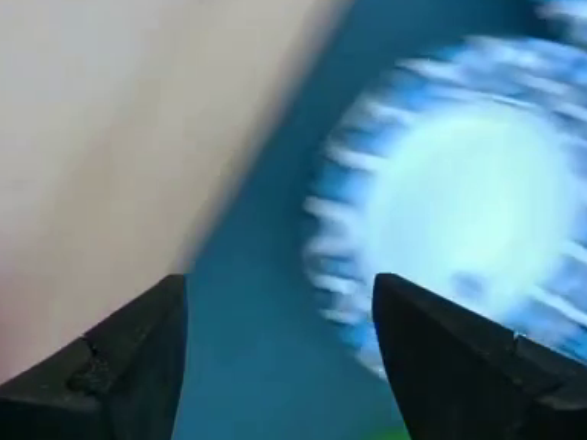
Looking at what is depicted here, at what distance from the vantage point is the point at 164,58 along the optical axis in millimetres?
198

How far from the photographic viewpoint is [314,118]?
0.247 m

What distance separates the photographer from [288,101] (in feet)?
0.790

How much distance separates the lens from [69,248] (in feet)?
0.657

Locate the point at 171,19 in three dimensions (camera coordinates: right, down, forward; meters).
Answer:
(-0.050, -0.082, 0.196)

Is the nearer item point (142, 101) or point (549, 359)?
point (549, 359)

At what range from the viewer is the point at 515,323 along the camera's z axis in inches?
11.27

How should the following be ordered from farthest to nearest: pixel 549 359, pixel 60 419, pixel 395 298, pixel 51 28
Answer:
pixel 51 28 > pixel 395 298 > pixel 549 359 > pixel 60 419

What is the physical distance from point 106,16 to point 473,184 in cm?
20.2

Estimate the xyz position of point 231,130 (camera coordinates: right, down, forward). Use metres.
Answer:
(-0.027, -0.038, 0.210)

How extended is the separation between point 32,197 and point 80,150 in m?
0.028

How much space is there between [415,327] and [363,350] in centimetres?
19.8

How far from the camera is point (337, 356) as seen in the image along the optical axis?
0.920ft

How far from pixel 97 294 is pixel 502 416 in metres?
0.179

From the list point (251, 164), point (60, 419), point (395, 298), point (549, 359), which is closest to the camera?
point (60, 419)

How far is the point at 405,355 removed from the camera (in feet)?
0.304

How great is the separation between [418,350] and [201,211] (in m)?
0.143

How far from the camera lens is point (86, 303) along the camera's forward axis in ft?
0.676

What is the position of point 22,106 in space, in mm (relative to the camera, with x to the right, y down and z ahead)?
(-109, -46, 186)

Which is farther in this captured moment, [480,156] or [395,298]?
[480,156]

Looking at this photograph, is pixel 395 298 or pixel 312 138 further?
pixel 312 138

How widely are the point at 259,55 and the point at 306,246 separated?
10.1cm

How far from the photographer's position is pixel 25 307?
0.199 m
